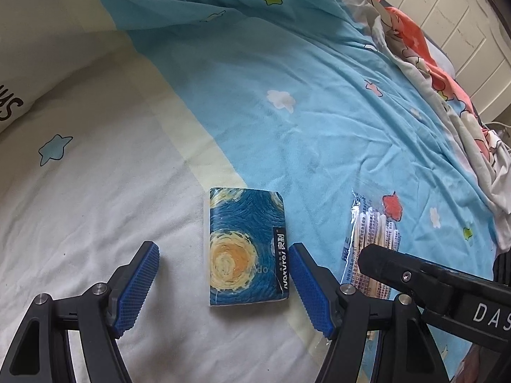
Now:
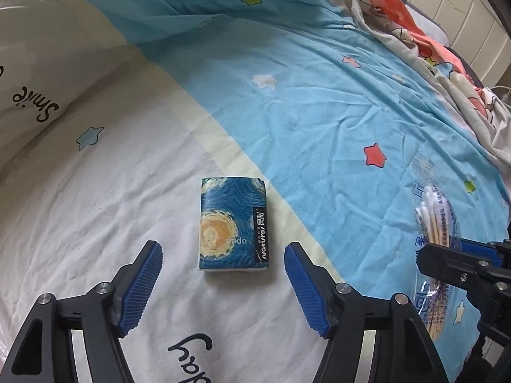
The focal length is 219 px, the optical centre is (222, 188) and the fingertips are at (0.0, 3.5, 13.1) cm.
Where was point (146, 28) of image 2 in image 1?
[142, 12]
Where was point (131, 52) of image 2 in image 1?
[120, 40]
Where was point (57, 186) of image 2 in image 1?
[15, 209]
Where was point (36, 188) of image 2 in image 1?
out of view
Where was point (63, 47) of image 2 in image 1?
[35, 27]
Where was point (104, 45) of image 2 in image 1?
[86, 28]
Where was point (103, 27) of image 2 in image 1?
[88, 4]
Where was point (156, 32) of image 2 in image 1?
[154, 18]
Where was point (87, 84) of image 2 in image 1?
[60, 77]
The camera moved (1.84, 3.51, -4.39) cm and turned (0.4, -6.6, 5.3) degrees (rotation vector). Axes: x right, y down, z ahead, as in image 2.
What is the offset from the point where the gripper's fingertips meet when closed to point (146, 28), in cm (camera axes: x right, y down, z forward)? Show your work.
Match in image 1: (142, 12)
Lens distortion: too large to triangulate
Estimated depth ~ 19.2 cm
Right of the camera ~ -8.8 cm
Down from the camera ~ -18.5 cm
From the fingertips = (right, down, depth) - fingertips = (-8.8, -18.5, 19.2) - (0.0, 3.5, 13.1) = (-8.8, -22.0, 6.1) cm
Between the fingers? no
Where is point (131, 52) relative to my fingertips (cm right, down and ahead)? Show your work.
Match in image 1: (120, 40)
Lens distortion: too large to triangulate
Estimated depth ~ 21.7 cm
Right of the camera ~ -11.4 cm
Down from the camera ~ -17.1 cm
From the fingertips = (right, down, depth) - fingertips = (-11.4, -17.1, 21.7) - (0.0, 3.5, 13.1) = (-11.4, -20.6, 8.6) cm
Between the fingers? no
